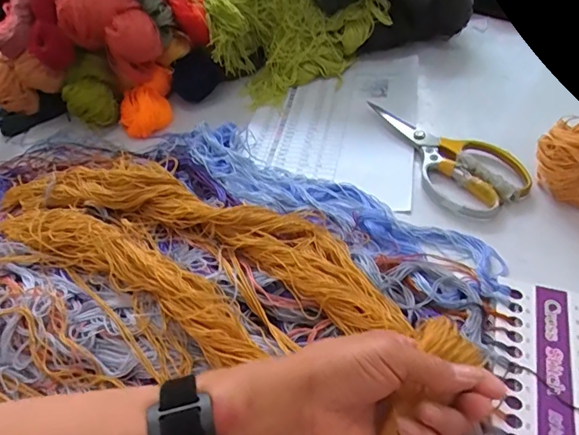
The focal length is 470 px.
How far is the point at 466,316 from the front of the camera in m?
0.380

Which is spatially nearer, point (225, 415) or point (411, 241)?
point (225, 415)

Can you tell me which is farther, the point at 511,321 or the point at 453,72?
the point at 453,72

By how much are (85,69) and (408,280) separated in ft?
1.618

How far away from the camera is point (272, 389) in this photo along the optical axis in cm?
27.3

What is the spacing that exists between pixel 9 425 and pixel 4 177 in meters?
0.425

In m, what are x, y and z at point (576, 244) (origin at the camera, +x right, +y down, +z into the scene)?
(0.262, 0.024, 0.425)

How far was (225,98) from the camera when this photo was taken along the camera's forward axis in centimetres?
67.5

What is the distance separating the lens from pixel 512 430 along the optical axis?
32.1 cm

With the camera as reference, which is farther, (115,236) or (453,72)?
(453,72)

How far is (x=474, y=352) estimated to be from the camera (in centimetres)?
31.4

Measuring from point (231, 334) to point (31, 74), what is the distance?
1.562ft

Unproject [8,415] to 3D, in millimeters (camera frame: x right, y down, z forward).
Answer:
(-153, 108, 254)

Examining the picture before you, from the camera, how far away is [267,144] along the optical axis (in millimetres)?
579

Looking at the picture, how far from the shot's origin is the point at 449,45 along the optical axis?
674 millimetres

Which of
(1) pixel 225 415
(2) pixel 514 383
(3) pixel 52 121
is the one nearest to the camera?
(1) pixel 225 415

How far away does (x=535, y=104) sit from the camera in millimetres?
588

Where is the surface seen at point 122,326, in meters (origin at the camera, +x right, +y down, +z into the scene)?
(-0.143, 0.093, 0.397)

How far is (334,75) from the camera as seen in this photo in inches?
26.15

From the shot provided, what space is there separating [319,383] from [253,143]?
357 millimetres

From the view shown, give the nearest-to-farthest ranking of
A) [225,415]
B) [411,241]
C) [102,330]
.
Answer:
[225,415] < [102,330] < [411,241]

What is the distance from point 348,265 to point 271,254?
0.222ft

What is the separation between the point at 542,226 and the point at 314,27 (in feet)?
1.294
